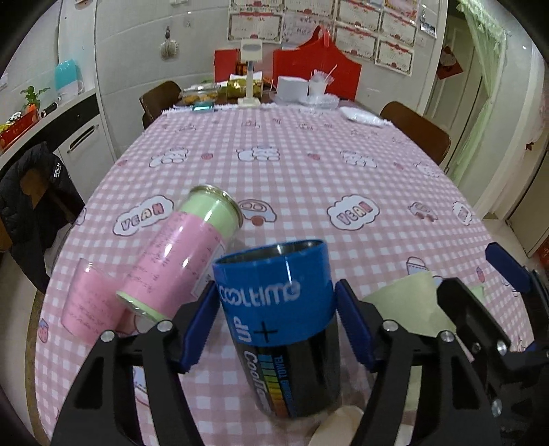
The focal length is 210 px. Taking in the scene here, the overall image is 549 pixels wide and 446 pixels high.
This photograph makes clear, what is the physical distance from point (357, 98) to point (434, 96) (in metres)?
1.306

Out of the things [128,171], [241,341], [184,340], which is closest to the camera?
[184,340]

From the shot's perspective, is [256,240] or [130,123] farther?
[130,123]

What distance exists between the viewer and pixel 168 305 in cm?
12.7

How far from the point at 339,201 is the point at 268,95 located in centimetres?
61.9

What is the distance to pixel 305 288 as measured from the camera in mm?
91

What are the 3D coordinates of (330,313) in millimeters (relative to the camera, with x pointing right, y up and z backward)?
(28, -43, -101)

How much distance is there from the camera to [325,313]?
9.7cm

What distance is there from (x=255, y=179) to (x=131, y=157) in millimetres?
284

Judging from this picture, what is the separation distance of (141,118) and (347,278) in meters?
1.379

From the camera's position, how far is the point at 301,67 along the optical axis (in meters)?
0.738

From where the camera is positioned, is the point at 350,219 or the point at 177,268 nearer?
the point at 177,268

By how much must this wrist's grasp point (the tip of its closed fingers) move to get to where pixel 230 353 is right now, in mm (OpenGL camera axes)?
(-39, -72, -28)

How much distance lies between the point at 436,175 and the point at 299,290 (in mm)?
561

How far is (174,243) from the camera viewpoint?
15.1cm

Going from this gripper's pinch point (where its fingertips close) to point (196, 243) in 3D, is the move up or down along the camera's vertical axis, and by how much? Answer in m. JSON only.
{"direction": "up", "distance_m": 0.024}

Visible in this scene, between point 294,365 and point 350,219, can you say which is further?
point 350,219

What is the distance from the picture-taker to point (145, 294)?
0.120 meters

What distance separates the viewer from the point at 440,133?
568 millimetres

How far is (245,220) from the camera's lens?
10.38 inches

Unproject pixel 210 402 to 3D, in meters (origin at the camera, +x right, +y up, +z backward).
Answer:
(-0.054, -0.143, -0.125)

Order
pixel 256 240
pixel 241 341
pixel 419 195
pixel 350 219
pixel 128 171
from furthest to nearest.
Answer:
pixel 419 195
pixel 128 171
pixel 350 219
pixel 256 240
pixel 241 341

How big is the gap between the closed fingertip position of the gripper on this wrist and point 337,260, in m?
0.125

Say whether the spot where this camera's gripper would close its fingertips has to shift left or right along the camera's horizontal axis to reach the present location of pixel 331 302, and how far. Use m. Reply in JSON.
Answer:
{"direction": "right", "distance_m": 0.029}

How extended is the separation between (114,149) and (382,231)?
62.39 inches

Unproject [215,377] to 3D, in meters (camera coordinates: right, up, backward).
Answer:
(-0.051, -0.125, -0.141)

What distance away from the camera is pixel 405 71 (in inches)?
33.42
